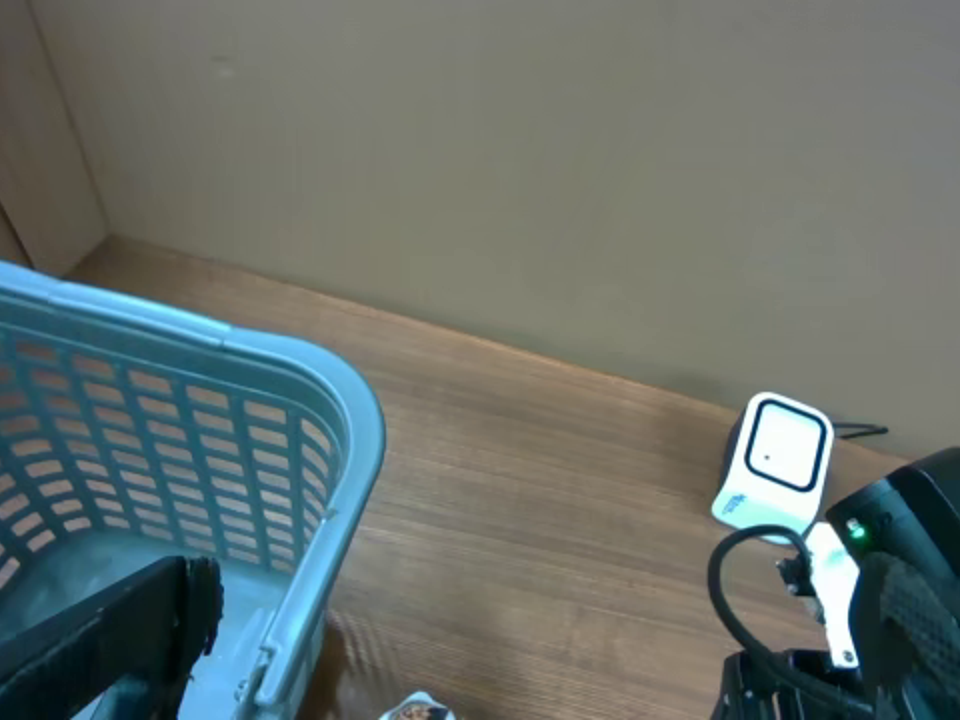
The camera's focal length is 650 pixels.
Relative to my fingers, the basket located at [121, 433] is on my left.
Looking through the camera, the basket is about 42.4 cm away.
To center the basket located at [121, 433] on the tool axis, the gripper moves 26.9 cm to the left and 15.7 cm down.
